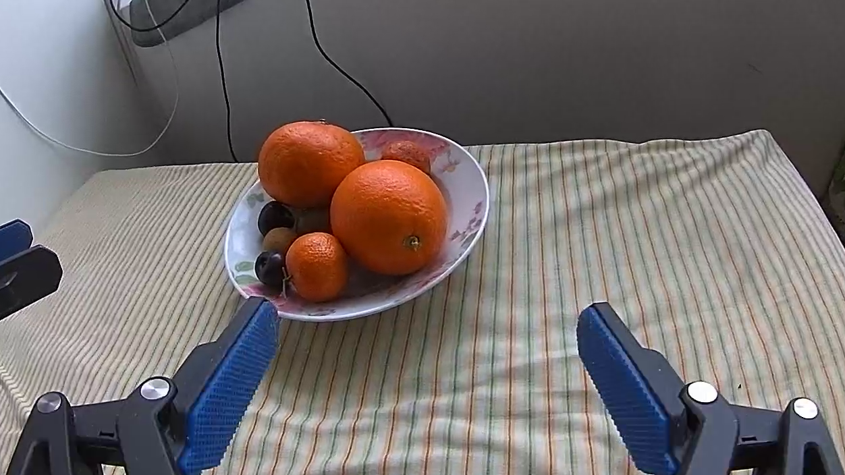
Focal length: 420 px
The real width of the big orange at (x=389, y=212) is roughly 2.5 inches.
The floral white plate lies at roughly 11.1 inches from the camera.
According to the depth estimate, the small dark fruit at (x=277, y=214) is 10.5 inches from the camera.
